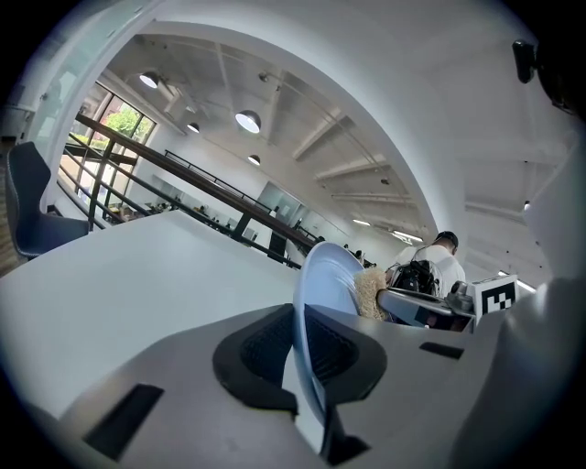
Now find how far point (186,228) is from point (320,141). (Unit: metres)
4.81 metres
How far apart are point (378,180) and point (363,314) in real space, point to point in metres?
4.87 metres
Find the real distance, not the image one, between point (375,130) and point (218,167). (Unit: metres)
6.39 metres
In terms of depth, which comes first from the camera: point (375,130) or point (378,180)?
point (375,130)
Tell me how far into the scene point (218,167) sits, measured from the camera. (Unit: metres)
5.39 metres
